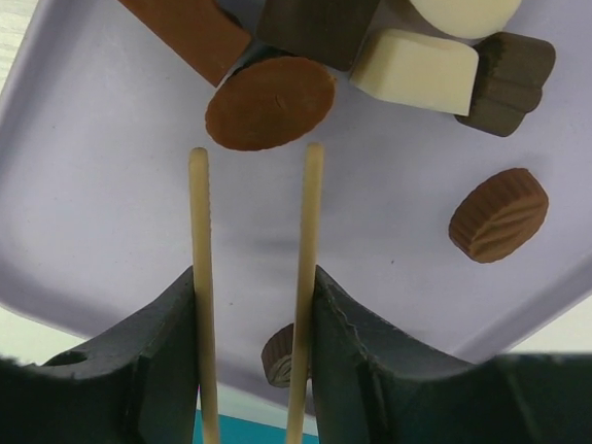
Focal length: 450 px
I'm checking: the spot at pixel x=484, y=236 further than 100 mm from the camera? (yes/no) Yes.
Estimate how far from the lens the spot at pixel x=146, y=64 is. 12.4 cm.
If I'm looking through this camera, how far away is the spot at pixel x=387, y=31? 11.7 cm.
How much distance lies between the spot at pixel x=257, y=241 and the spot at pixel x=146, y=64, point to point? 7.4 cm.
